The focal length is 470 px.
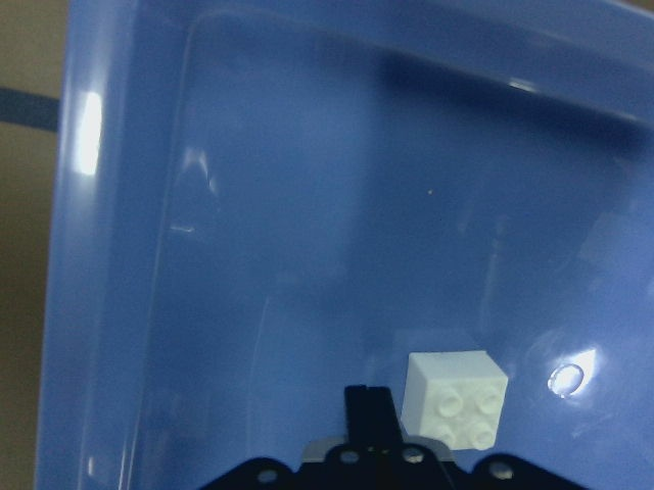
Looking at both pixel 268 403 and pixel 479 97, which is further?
pixel 268 403

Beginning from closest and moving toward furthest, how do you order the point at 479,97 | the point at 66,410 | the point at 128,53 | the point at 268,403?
1. the point at 128,53
2. the point at 66,410
3. the point at 479,97
4. the point at 268,403

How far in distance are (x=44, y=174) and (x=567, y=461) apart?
0.812 feet

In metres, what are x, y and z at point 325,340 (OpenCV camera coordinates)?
(-0.002, 0.035, 0.179)

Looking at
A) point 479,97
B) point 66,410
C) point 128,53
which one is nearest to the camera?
point 128,53

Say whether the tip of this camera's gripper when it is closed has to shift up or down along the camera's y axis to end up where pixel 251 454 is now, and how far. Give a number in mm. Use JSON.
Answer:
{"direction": "down", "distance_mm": 26}

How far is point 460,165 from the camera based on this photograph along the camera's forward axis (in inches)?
6.59

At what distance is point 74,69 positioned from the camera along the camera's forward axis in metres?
0.112

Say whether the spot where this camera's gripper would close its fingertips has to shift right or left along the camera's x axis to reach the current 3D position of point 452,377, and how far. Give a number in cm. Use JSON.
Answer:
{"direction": "right", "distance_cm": 3.2}

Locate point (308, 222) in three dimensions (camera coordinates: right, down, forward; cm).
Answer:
(-0.7, -0.9, 16.3)

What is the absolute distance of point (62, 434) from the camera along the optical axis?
143 millimetres

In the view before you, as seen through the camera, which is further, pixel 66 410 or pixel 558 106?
pixel 558 106

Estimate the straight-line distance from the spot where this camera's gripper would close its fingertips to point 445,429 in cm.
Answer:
3.5

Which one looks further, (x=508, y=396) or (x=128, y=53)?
(x=508, y=396)

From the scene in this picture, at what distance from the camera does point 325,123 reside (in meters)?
0.154

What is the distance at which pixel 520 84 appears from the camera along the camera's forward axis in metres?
0.161

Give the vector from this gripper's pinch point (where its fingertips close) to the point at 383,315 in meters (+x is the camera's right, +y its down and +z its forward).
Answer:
(0.008, -0.031, 0.020)

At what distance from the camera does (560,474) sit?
224 millimetres

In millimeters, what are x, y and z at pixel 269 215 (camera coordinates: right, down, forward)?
(-20, -11, 160)

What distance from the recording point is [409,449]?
114 mm

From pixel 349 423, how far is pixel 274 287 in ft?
0.185

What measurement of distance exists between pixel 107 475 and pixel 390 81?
0.551ft

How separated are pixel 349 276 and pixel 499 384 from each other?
0.069 meters

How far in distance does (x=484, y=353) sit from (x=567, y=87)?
10.4 cm

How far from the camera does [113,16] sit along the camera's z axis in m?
0.110

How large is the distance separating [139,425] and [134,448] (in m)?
0.011

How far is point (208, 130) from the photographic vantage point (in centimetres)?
14.8
